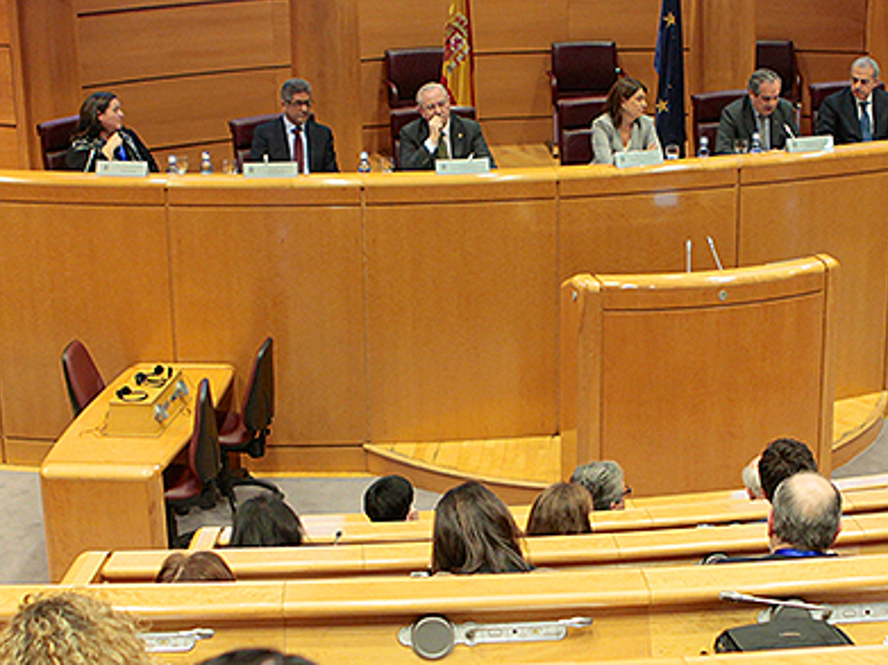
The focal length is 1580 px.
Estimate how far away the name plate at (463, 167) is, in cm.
649.6
